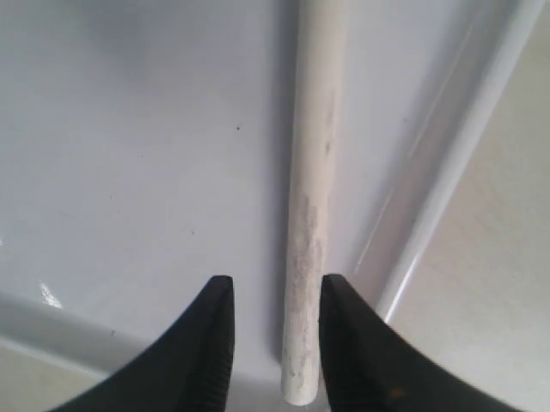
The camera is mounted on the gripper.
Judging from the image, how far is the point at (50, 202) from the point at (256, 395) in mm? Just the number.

117

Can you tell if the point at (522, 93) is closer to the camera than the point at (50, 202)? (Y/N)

Y

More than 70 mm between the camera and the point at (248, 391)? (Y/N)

Y

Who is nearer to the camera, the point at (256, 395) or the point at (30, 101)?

point at (30, 101)

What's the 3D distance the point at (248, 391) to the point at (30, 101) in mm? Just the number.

144

